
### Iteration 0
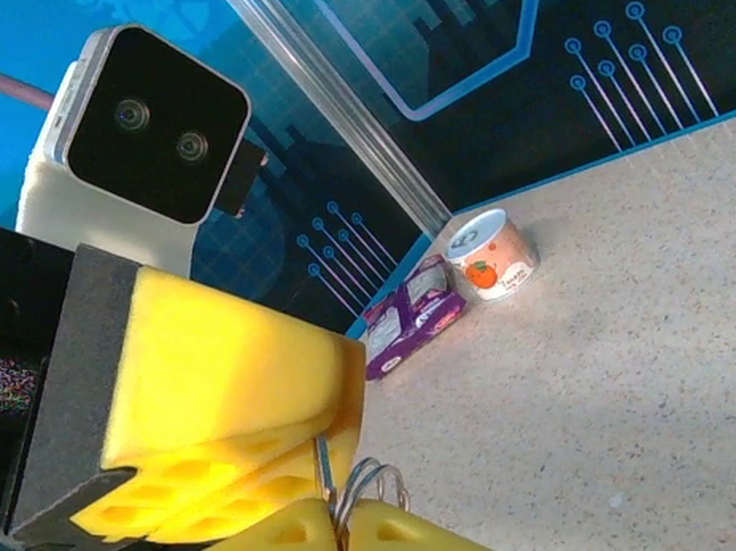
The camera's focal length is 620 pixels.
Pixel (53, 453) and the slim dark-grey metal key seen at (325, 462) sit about 1.8 in from each other.
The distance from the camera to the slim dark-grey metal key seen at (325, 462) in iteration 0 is 3.9 in.
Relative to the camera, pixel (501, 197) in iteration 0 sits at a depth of 34.4 in.

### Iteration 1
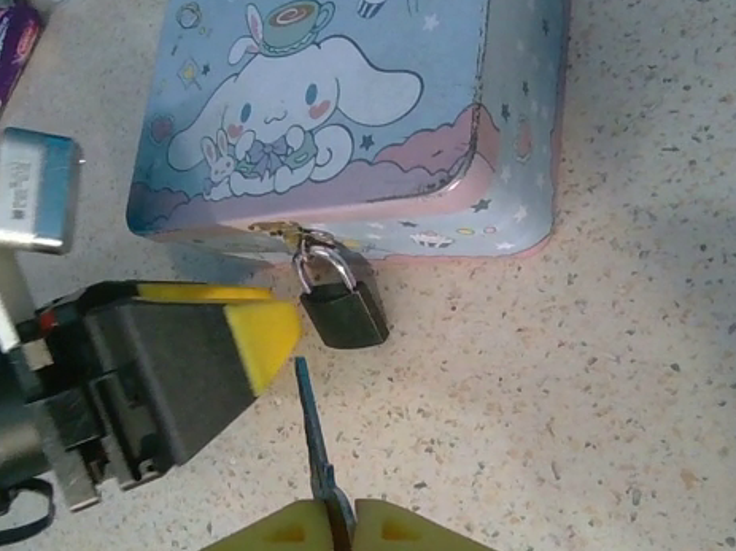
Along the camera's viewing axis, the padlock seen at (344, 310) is 10.0 in out.

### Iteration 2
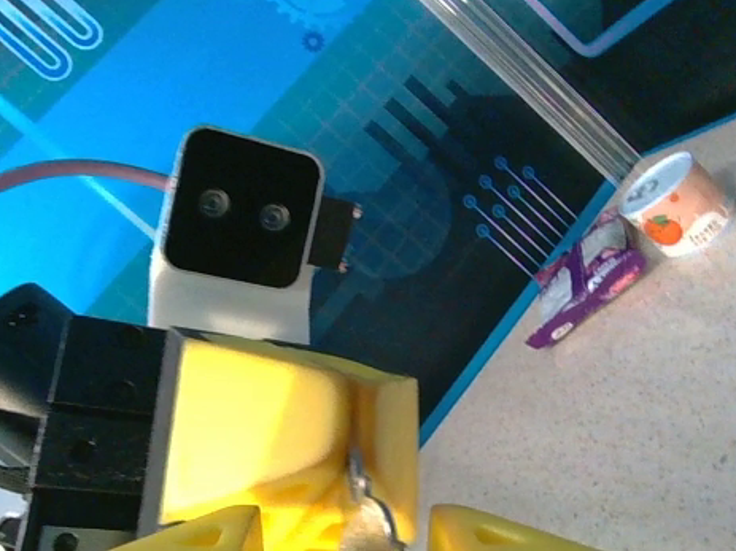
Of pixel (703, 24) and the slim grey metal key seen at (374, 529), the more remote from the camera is pixel (703, 24).
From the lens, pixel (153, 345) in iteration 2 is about 6.4 in away.
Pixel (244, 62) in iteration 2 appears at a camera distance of 31.4 in.
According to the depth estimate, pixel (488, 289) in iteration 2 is 33.3 in from the camera.
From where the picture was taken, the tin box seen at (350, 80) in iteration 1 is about 8.6 in away.
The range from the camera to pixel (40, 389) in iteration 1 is 7.7 in.
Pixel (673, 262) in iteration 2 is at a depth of 22.7 in.
